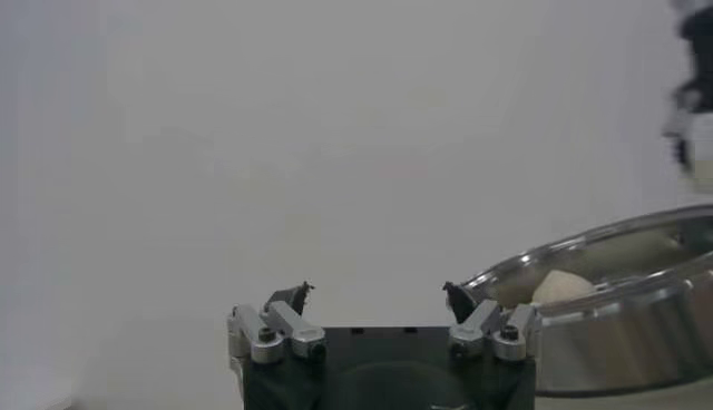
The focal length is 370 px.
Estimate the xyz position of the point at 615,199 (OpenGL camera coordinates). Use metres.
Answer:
(0.493, 0.012, -0.696)

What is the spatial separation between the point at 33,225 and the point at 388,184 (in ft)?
2.179

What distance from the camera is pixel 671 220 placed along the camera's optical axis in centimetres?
41.5

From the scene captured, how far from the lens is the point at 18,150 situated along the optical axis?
677mm

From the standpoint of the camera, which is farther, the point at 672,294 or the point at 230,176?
the point at 230,176

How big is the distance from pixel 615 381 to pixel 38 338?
887 mm

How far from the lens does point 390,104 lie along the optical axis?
2.257ft

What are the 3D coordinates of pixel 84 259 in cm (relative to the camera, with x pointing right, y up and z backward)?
(-51.2, -9.8, -67.7)

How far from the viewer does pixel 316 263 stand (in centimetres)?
67.9

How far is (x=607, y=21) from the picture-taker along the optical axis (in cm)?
71.2

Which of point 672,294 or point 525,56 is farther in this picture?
point 525,56

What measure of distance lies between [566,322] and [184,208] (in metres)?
0.637

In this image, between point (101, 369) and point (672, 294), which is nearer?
point (672, 294)

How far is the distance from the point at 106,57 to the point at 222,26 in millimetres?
225

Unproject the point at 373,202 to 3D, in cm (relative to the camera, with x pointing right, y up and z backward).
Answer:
(2.8, 0.8, -68.1)

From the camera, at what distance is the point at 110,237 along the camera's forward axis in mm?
679

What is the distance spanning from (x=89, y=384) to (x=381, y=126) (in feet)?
2.369

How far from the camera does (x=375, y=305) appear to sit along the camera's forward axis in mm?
676

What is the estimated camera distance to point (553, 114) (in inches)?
27.50

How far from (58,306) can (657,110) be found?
1209 millimetres

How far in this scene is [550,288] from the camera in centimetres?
43.5
